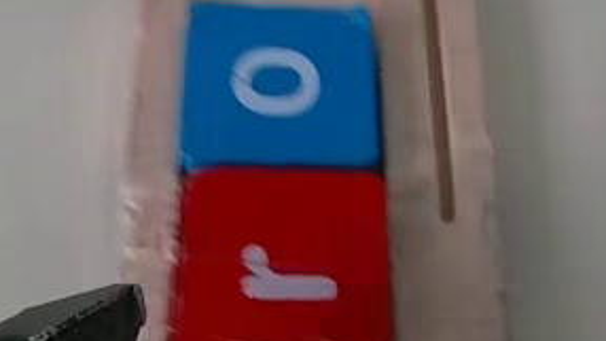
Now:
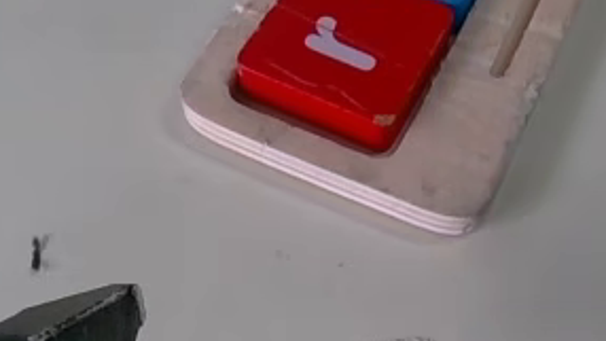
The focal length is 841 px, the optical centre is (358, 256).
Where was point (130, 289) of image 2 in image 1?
on the gripper
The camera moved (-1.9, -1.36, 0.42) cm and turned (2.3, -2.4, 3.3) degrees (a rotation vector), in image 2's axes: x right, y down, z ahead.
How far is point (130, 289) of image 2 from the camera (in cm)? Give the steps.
Same point in image 1: it moves with the camera, so can't triangulate
Depth ≈ 9.7 cm
